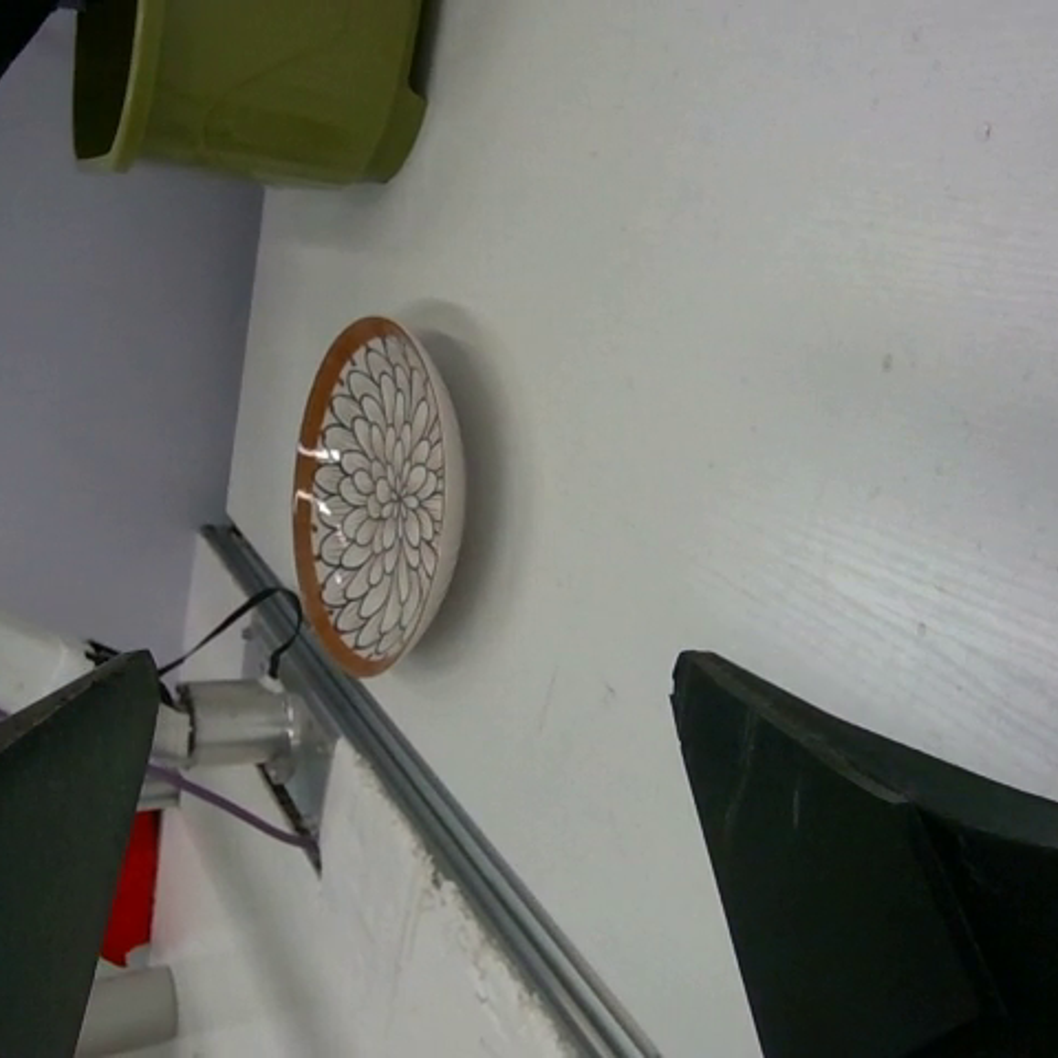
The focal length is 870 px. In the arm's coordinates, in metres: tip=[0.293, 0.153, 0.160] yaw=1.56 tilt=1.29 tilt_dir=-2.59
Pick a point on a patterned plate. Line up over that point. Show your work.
Patterned plate: pixel (380, 479)
Where the gripper would land: (971, 648)
Error right in the image ≈ -0.333 m
Error up in the image ≈ 0.097 m
Image right, in the arm's axes = (cos(yaw), sin(yaw)) = (cos(1.56), sin(1.56)) = (0.011, 1.000)
Image up, in the arm's axes = (-sin(yaw), cos(yaw)) = (-1.000, 0.011)
Move = error right * image right + error up * image up = -0.333 * (0.011, 1.000) + 0.097 * (-1.000, 0.011) = (-0.101, -0.332) m
Target = tip + move = (0.293, 0.153) + (-0.101, -0.332) = (0.192, -0.179) m
Length of the move = sqrt((-0.101)^2 + (-0.332)^2) = 0.347 m
Lined up before the move (within 0.02 m)? 0.347 >= 0.02, so no
